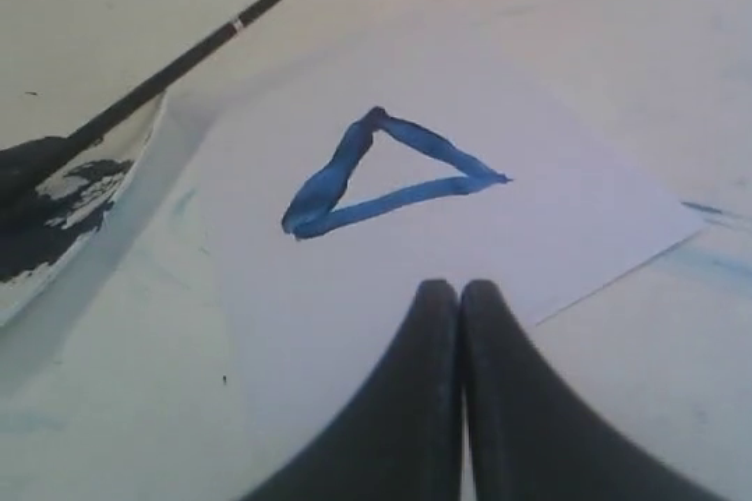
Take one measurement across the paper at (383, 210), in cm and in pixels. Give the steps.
Real span ≈ 21.4 cm
Endpoints: (222, 293), (569, 115)
Span in pixels = √((569 - 222)² + (293 - 115)²) = 390 px
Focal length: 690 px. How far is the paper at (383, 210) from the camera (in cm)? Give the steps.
Depth = focal length × real span / span in pixels = 690 × 21.4 / 390 = 37.9 cm
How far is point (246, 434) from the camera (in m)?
0.29
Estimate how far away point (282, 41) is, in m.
0.55
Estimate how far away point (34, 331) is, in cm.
35.9
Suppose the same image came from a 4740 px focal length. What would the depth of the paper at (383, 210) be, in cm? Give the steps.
Depth = focal length × real span / span in pixels = 4740 × 21.4 / 390 = 260.1 cm
